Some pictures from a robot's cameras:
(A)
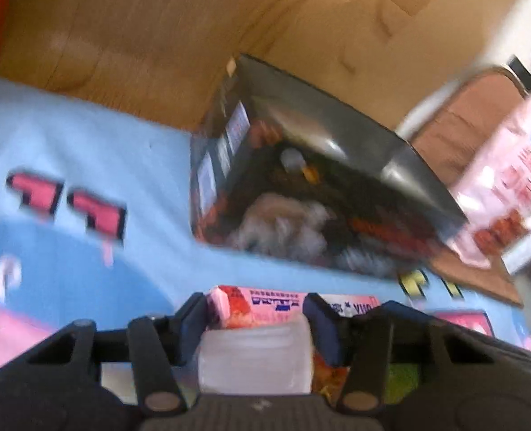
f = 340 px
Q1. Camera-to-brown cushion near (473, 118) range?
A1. about 32.9 centimeters

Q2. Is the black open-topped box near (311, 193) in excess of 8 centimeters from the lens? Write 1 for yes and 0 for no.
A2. 1

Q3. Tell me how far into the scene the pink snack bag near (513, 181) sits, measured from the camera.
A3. about 29.8 centimeters

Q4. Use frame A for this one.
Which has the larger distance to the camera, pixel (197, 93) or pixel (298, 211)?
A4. pixel (197, 93)

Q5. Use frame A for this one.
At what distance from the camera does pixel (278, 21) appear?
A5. about 24.4 centimeters

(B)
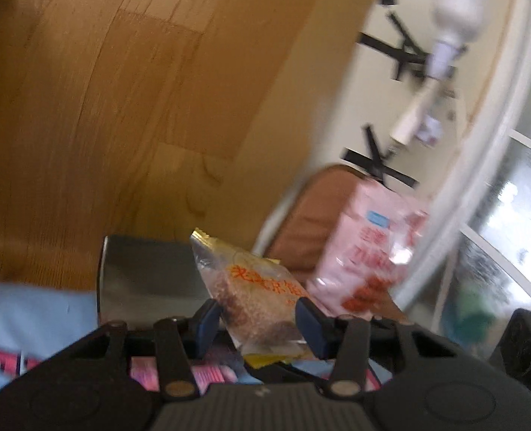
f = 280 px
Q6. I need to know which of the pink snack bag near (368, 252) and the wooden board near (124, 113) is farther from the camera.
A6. the pink snack bag

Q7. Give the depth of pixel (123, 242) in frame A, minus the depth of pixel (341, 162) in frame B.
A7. -23.4 centimeters

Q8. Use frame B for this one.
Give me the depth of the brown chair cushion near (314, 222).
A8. about 40.8 centimeters

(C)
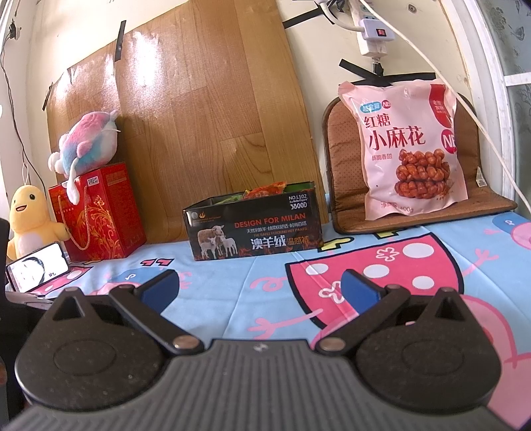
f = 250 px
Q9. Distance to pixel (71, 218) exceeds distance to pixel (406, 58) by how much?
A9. about 7.8 centimeters

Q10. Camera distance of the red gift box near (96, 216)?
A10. about 43.7 centimeters

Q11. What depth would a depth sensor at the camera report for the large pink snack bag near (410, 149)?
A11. about 31.9 centimeters

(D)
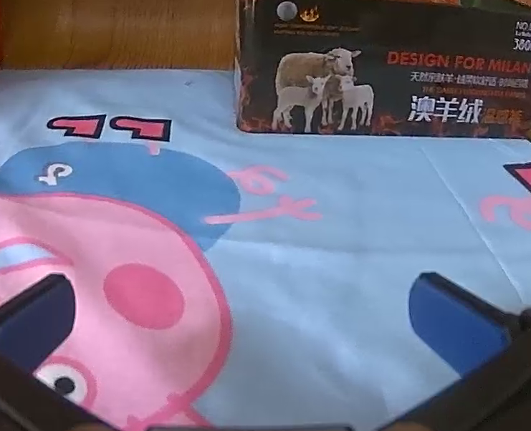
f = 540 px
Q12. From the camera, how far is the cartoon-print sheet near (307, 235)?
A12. about 22.6 centimeters

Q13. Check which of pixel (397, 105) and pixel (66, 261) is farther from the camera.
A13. pixel (397, 105)

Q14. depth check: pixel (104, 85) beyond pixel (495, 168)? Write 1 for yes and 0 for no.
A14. 1

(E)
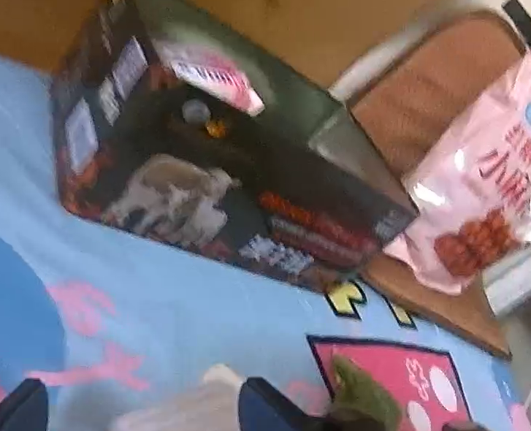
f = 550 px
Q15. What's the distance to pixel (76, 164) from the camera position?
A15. about 23.3 centimeters

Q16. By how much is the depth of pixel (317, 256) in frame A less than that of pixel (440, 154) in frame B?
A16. 28.2 centimeters

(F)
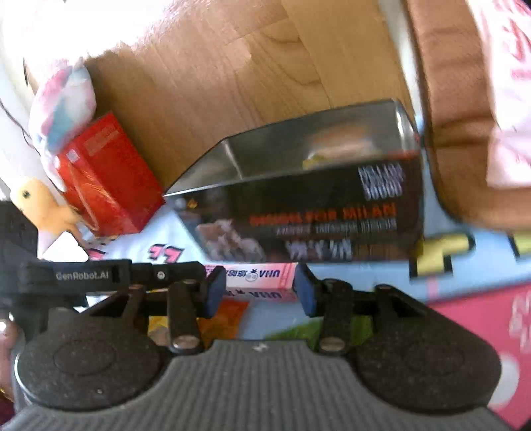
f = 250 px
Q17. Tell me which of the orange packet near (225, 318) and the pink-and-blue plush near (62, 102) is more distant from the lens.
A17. the pink-and-blue plush

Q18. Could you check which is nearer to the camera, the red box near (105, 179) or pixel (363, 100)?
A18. pixel (363, 100)

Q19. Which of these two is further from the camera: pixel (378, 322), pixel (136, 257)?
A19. pixel (136, 257)

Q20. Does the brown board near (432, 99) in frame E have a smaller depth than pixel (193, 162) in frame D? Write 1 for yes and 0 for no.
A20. 0

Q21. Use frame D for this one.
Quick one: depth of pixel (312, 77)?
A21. about 28.9 centimeters

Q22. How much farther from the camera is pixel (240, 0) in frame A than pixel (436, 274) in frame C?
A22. 3.2 centimeters

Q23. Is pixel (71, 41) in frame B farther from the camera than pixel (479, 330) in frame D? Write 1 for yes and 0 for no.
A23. 1

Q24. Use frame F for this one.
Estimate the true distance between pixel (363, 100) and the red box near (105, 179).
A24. about 38.0 centimeters

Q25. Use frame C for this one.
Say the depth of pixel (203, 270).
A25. about 33.1 centimeters

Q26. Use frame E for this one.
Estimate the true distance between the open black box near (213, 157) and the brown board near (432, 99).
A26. about 28.8 centimeters

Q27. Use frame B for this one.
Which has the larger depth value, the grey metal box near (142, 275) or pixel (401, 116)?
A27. pixel (401, 116)

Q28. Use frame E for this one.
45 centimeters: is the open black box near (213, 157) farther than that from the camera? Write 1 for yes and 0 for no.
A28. 0

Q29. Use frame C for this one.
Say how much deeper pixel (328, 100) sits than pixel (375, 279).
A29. about 20.2 centimeters

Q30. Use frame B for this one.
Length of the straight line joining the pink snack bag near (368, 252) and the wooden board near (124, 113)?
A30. about 34.0 centimeters

